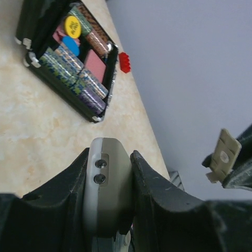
Comparing the remote control at (107, 178) with the spot at (26, 108), the object at greater depth is the spot at (26, 108).
Checking the spot at (86, 130) against the spot at (251, 127), the farther from the camera turns out to be the spot at (86, 130).
The actual distance between the remote control at (107, 178) and the spot at (251, 127) is close to 20.1 centimetres.
The camera sees the spot at (115, 179) at a depth of 9.7 centimetres.
Of the two, the spot at (96, 225) and the spot at (164, 13), the farther is the spot at (164, 13).
The spot at (14, 229) lies at roughly 3.7 centimetres from the camera.
